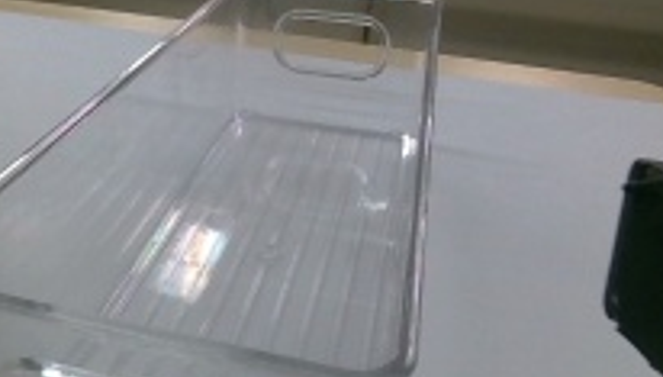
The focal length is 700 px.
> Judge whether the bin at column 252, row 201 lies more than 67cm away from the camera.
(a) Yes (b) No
b
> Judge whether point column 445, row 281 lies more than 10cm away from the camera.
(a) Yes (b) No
a
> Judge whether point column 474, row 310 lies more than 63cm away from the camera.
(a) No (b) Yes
a
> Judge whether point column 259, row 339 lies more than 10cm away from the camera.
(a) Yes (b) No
a
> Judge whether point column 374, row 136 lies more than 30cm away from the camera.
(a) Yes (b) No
a
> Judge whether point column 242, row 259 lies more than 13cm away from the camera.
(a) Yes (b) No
a
